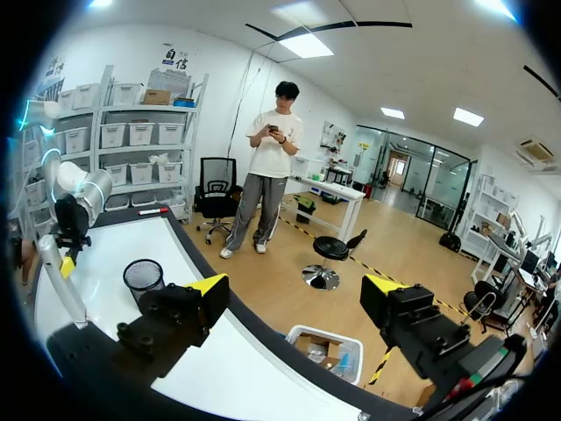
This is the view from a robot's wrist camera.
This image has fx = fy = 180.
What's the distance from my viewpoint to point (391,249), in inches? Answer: 100.0 inches
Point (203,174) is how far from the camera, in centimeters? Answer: 179.2 centimeters
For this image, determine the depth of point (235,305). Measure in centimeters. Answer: 36.0 centimeters
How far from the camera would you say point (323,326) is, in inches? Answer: 45.2 inches
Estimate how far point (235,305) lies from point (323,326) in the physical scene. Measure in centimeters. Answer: 107.5 centimeters
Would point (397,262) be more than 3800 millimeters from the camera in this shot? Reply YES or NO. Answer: NO
